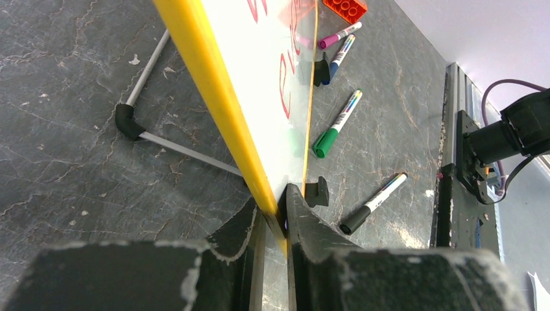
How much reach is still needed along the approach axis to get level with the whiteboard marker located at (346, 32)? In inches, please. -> 12.6 in.
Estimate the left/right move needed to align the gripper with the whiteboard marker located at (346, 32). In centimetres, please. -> Right 10.2 cm.
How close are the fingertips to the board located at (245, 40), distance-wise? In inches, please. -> 3.6 in.
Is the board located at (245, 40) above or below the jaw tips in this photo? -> Above.
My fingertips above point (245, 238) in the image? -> Yes.
